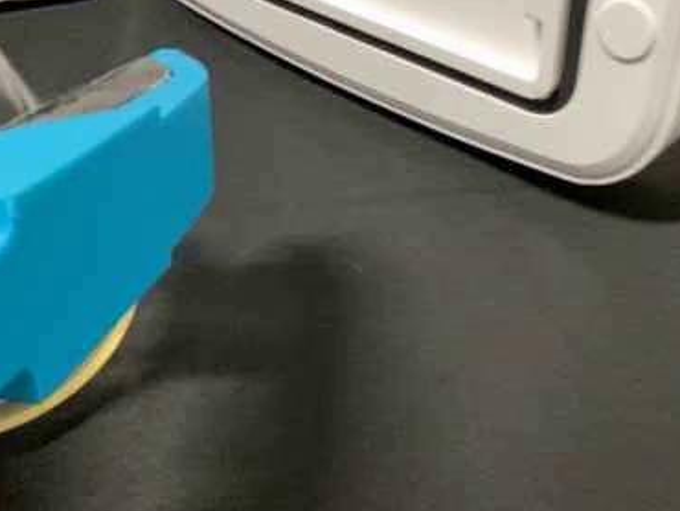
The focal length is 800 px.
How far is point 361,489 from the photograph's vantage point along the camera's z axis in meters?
0.169

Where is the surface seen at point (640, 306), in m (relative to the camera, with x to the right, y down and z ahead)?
(0.074, 0.012, 0.201)

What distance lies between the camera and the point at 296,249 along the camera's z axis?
0.740 feet

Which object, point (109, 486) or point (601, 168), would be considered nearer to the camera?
point (109, 486)

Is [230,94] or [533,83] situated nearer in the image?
[533,83]

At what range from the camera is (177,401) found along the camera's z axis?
0.190 meters

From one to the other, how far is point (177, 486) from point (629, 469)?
0.093 meters

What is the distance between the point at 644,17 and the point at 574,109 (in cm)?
3.2

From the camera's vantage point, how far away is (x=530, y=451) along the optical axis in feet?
0.567

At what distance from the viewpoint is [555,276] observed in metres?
0.210

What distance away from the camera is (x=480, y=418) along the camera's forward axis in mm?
180

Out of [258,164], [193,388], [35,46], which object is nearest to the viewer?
[193,388]

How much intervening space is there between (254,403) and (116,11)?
23.2cm

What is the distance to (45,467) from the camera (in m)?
0.179

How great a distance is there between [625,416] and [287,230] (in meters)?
0.103

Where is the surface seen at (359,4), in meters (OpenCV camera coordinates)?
(0.006, -0.081, 0.253)

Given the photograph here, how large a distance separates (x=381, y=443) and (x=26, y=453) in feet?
0.257

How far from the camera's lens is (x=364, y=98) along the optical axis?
0.270m

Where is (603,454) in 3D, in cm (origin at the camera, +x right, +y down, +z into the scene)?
(5.5, 4.1, 17.1)

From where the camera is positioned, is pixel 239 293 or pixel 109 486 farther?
pixel 239 293

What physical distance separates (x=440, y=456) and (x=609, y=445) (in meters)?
0.035

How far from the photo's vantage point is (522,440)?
175mm

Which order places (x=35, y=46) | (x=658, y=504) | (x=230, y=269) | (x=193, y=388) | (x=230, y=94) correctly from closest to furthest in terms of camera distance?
(x=658, y=504), (x=193, y=388), (x=230, y=269), (x=230, y=94), (x=35, y=46)
